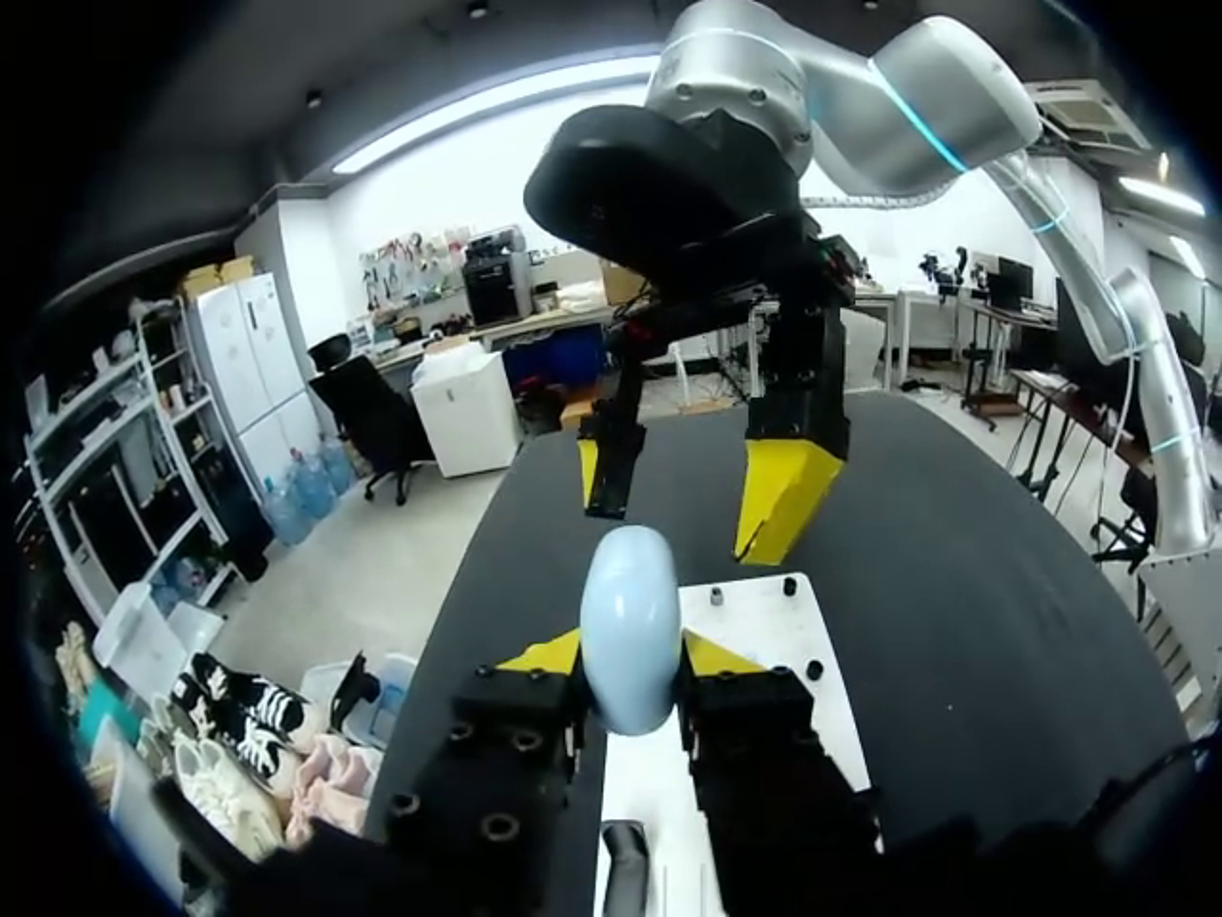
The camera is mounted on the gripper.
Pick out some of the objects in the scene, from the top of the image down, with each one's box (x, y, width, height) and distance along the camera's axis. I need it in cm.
1. cardboard box: [600, 258, 45, 48]; 213.6 cm
2. black office chair: [309, 334, 126, 172]; 205.7 cm
3. cardboard box: [559, 397, 35, 33]; 238.7 cm
4. white board: [594, 573, 277, 344]; 27.9 cm
5. clear plastic bin: [300, 653, 116, 98]; 75.0 cm

